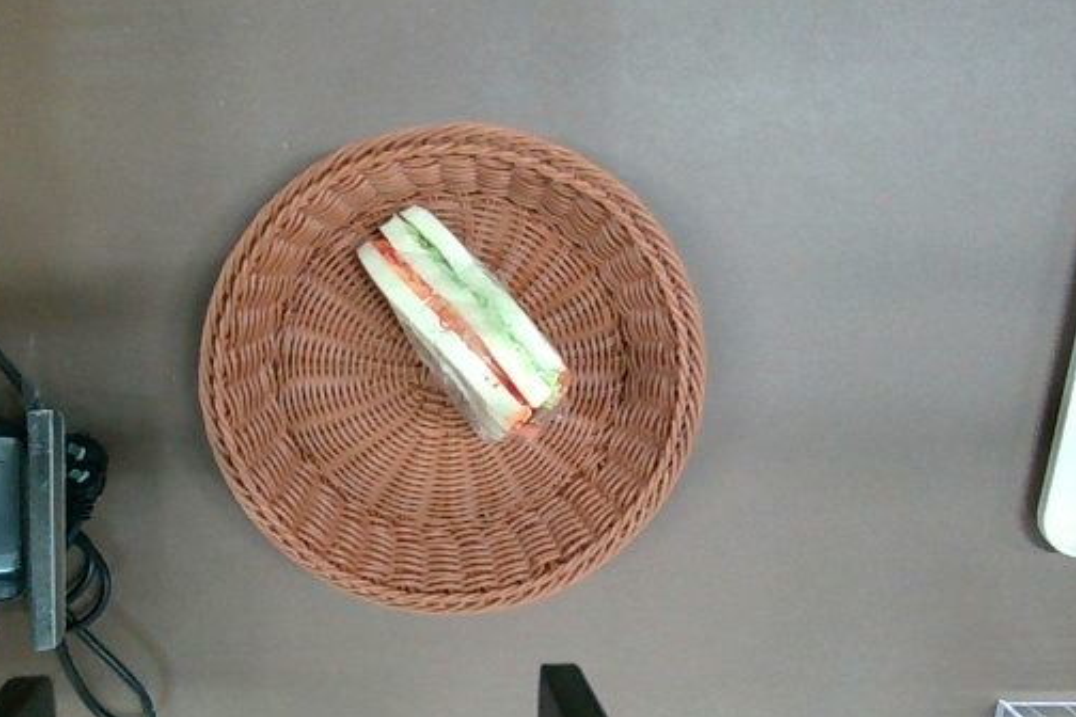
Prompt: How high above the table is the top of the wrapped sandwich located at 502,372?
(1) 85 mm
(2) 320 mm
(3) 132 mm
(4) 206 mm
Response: 3

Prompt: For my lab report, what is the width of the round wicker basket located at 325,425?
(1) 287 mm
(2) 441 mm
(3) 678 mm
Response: 1

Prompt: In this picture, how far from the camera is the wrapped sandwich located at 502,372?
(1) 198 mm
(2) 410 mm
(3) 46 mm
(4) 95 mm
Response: 2

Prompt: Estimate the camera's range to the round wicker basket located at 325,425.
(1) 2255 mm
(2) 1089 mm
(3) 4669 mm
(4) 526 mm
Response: 4

